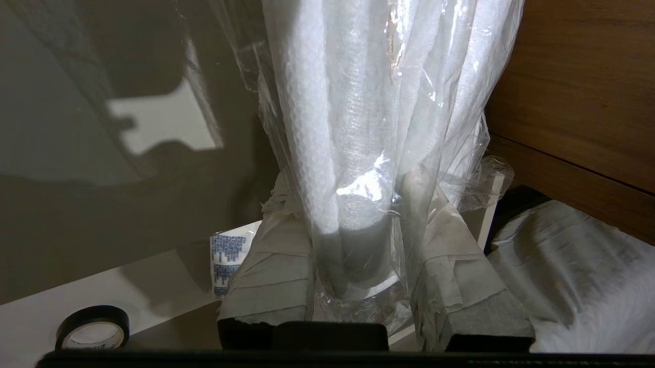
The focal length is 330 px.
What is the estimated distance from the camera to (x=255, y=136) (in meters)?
0.277

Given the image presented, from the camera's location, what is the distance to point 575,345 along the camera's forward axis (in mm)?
755

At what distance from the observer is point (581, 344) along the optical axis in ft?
2.493
